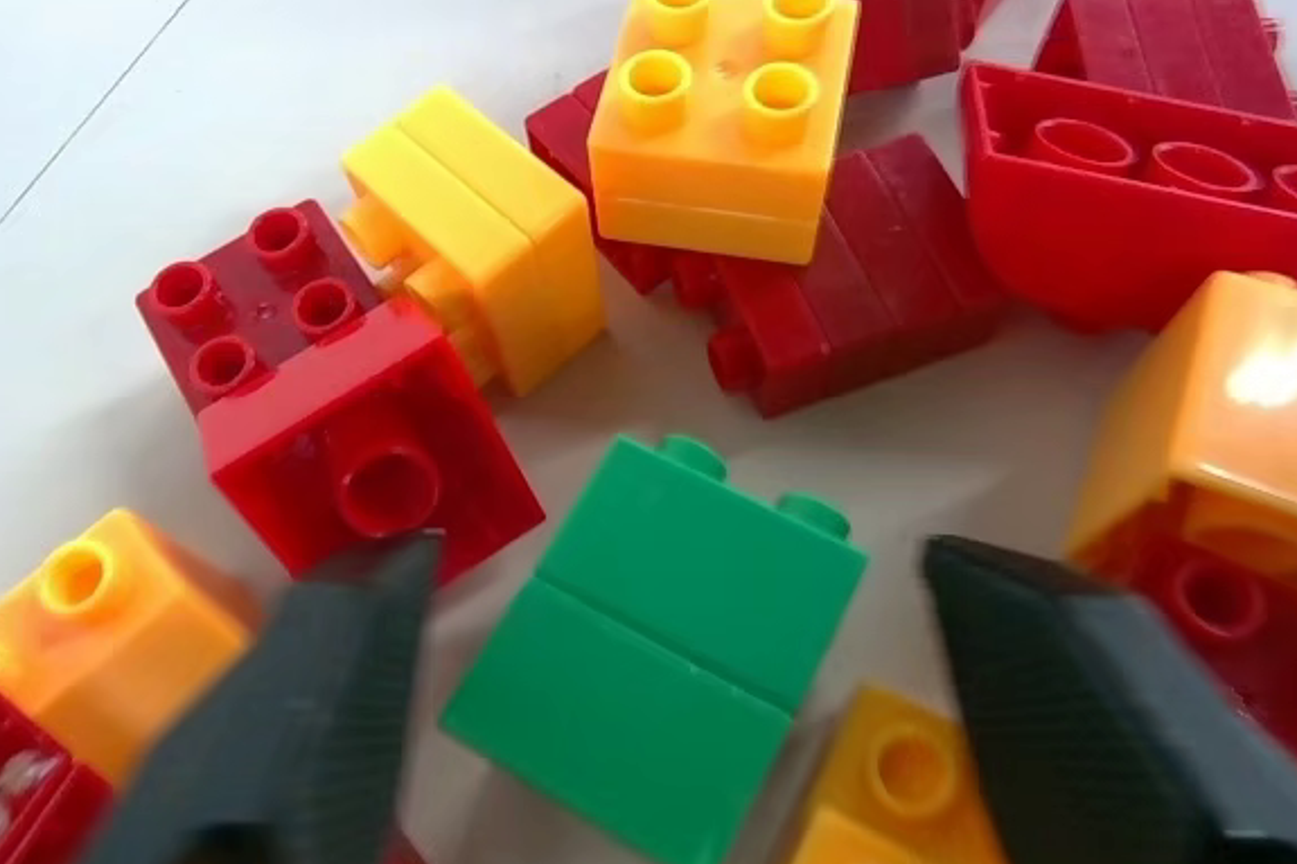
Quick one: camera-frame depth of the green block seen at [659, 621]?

The camera is 9.3 centimetres from the green block seen at [659, 621].

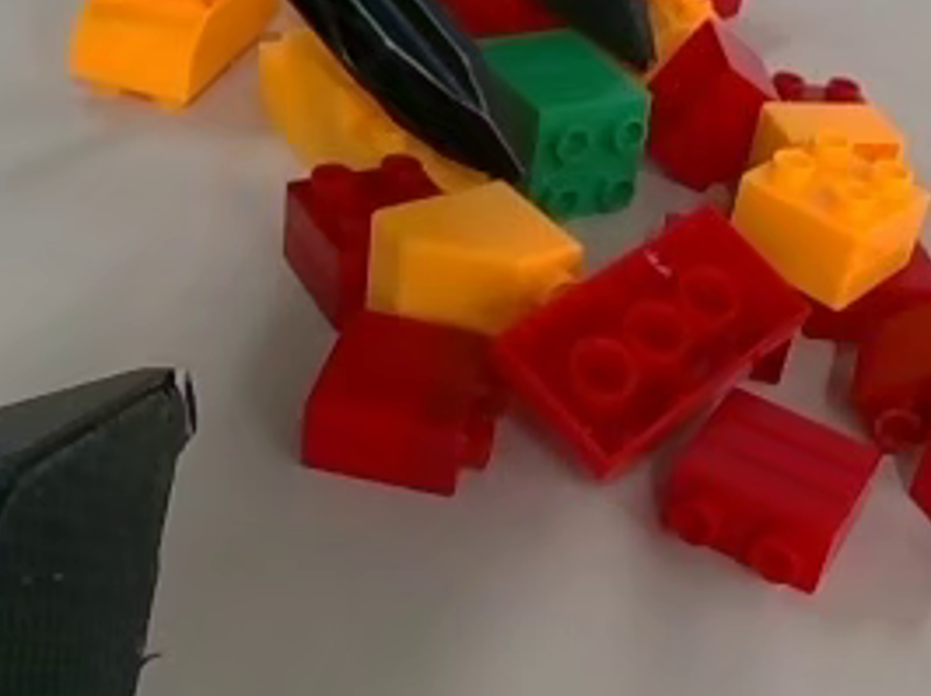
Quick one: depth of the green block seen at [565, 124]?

The camera is 31.0 centimetres from the green block seen at [565, 124].

